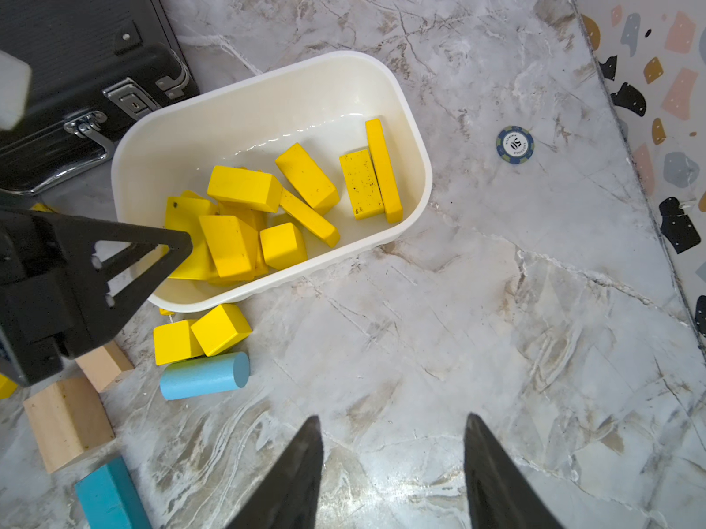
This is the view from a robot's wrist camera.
> Along the approach axis, how far is the blue cylinder located at (203, 375) ahead of the jaws?
A) 23 centimeters
B) 12 centimeters
C) 44 centimeters
B) 12 centimeters
> Does the blue cylinder located at (203, 375) lie on the left-hand or right-hand side of the gripper?
A) left
B) right
A) left
